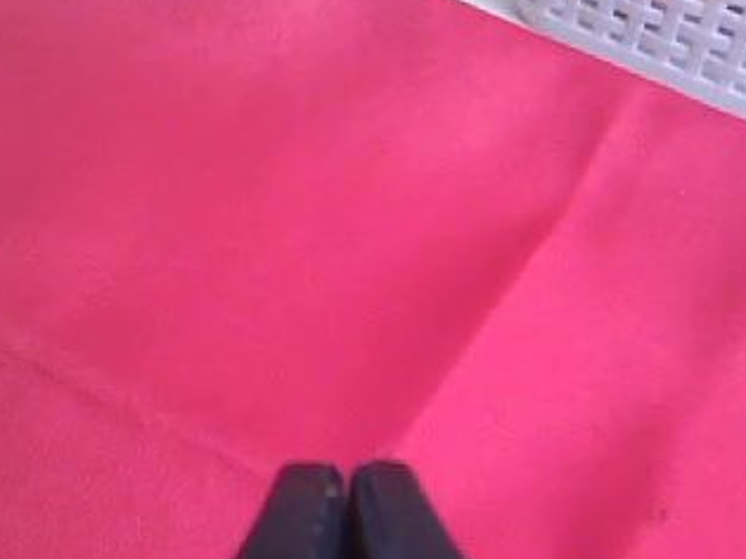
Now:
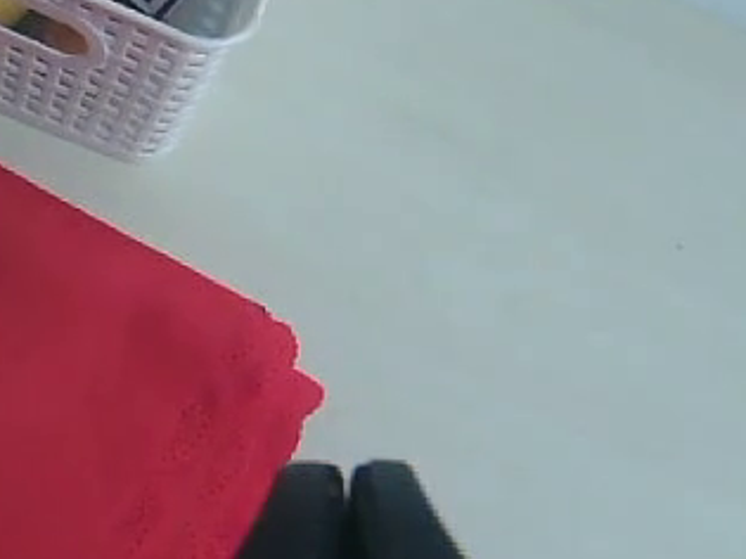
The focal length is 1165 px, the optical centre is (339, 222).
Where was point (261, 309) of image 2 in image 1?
out of view
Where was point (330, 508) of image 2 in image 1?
on the gripper
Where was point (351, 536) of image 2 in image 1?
on the gripper
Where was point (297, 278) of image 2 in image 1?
out of view
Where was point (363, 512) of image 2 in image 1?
on the gripper
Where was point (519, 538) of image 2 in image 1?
out of view
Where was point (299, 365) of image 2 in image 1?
out of view
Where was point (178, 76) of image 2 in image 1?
out of view
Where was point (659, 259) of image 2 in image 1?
out of view
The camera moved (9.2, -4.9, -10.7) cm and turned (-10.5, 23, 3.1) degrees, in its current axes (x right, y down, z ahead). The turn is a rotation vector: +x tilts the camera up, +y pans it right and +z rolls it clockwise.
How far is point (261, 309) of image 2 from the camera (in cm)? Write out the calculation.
Match in image 1: out of view, so can't triangulate
Estimated depth ≈ 40.3 cm
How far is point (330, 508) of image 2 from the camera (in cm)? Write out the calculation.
Match in image 1: it moves with the camera, so can't triangulate
Estimated depth ≈ 10.3 cm
